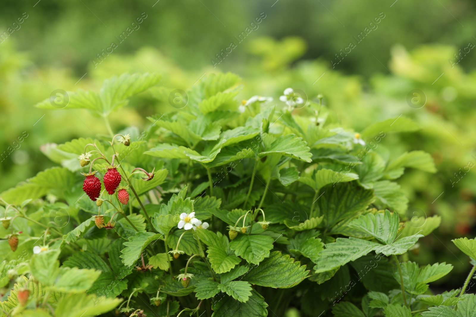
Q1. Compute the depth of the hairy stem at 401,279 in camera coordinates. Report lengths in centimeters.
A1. Close to 33.8 centimeters.

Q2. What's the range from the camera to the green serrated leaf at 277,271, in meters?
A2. 0.332 meters or so.

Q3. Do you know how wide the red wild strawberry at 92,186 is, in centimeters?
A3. My estimate is 1.1 centimeters.

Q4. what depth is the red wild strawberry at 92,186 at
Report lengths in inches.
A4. It's 13.0 inches away.

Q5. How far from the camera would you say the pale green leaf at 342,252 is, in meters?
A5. 0.328 meters from the camera.

